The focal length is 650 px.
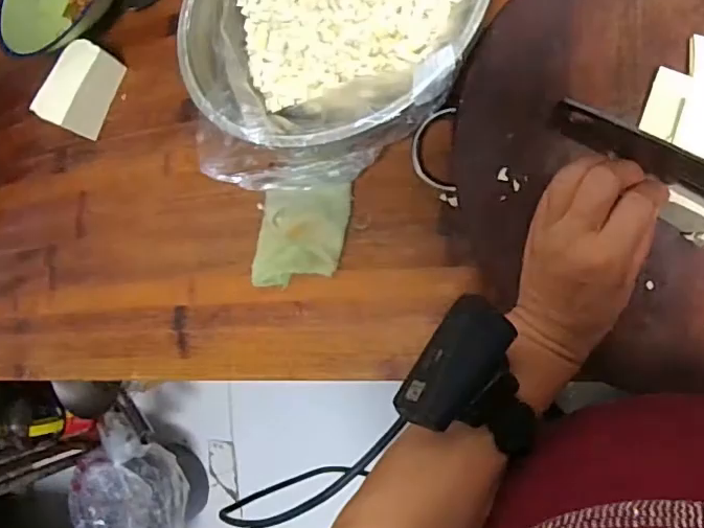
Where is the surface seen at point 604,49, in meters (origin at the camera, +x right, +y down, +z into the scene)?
(0.164, -0.156, 0.411)

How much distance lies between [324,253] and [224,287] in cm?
10.5

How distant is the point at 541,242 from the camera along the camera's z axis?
35.4cm

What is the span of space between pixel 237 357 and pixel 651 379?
325mm

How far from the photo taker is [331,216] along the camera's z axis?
47.8 centimetres

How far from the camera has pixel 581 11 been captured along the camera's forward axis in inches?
16.49

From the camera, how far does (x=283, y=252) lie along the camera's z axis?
0.49 metres

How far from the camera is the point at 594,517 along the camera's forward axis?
0.20 m

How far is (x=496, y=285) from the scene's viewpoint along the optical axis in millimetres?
419

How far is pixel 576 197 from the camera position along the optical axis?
1.095ft

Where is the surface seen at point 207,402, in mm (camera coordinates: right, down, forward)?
(-335, 289, 1406)

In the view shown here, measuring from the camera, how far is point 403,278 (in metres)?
0.48

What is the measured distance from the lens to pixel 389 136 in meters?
0.45

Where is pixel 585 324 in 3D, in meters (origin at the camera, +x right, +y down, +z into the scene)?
(0.131, 0.033, 0.343)
